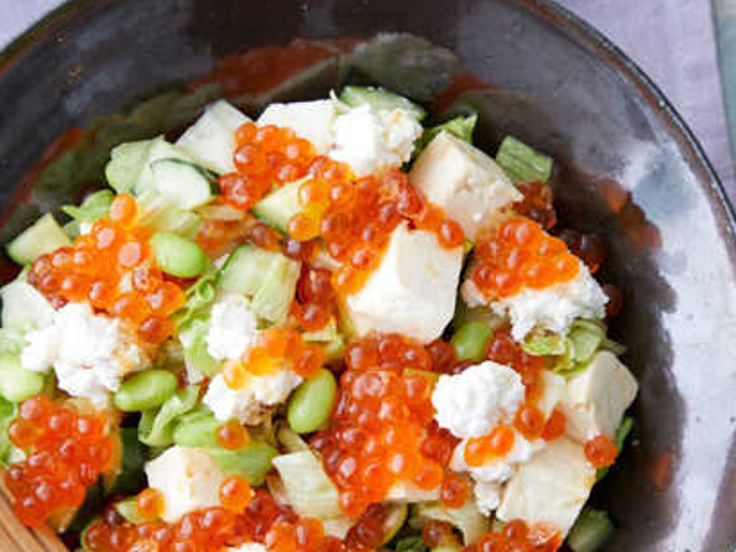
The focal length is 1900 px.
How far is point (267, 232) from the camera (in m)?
0.513
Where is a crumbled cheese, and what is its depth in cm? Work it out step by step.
Location: (545, 303)
Edges: (468, 303), (607, 300)
Span in pixels = √((607 - 468)² + (303 - 300)²) = 139 px
True span ≈ 3.7 cm
Distance from the camera = focal length × true span / span in pixels = 1900 × 3.7 / 139 = 50.6 cm
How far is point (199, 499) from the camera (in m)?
0.498
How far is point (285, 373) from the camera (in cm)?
50.1
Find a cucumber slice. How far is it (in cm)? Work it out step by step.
Location: (380, 99)
Edges: (341, 90), (423, 110)
Span in pixels = √((423 - 341)² + (110 - 90)²) = 84 px
True span ≈ 2.4 cm
Distance from the camera = focal length × true span / span in pixels = 1900 × 2.4 / 84 = 54.3 cm
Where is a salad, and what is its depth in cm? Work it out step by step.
Location: (314, 398)
Edges: (2, 296), (593, 484)
Span in pixels = √((593 - 2)² + (484 - 296)²) = 620 px
True span ≈ 16.7 cm
Distance from the camera = focal length × true span / span in pixels = 1900 × 16.7 / 620 = 51.2 cm
